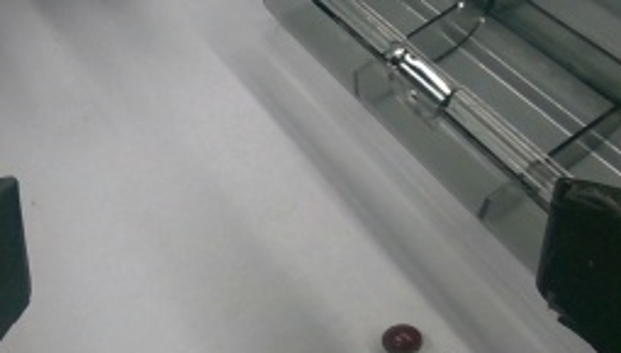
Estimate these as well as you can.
- point (568, 220) z distance from camera: 0.088m
- point (93, 198) z distance from camera: 0.197m
- point (337, 346) z distance from camera: 0.165m
- point (144, 6) z distance from camera: 0.243m
- point (459, 159) z distance from camera: 0.162m
- point (373, 69) z distance from camera: 0.164m
